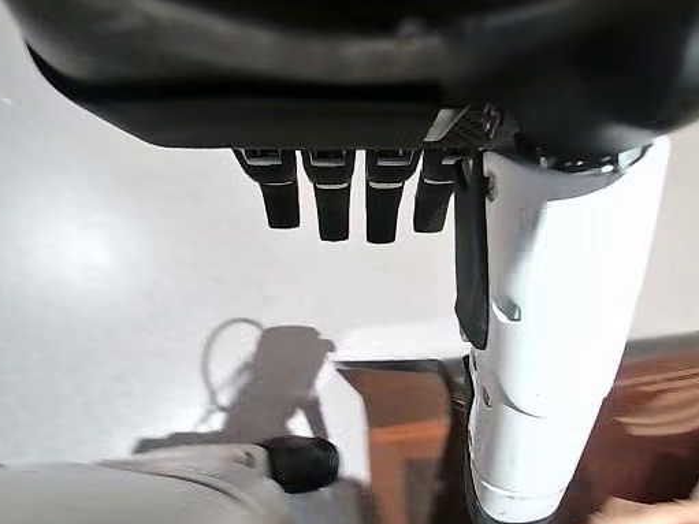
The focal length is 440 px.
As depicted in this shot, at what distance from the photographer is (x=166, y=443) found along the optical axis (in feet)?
1.802

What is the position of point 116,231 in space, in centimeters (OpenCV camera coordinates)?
(-32.7, -4.2, 64.0)

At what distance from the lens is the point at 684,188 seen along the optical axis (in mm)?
919

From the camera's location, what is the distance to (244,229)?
68.4cm

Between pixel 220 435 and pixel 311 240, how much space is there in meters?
0.306

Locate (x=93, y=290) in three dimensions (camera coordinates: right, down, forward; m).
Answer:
(-0.339, 0.039, 0.602)

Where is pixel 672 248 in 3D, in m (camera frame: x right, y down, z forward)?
(0.631, -0.026, 0.851)

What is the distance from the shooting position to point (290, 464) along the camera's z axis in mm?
540

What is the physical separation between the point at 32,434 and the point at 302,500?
0.328 metres

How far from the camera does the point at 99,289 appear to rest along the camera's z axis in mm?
604

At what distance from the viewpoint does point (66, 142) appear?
0.677 meters

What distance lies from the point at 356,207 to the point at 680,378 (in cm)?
50.3

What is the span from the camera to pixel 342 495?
56.5 centimetres

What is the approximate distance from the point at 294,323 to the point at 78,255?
306mm

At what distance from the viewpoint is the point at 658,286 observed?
2.650ft

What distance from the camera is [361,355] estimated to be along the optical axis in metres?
0.643

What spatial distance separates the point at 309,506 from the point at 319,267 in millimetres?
325

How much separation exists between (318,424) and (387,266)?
0.262 meters
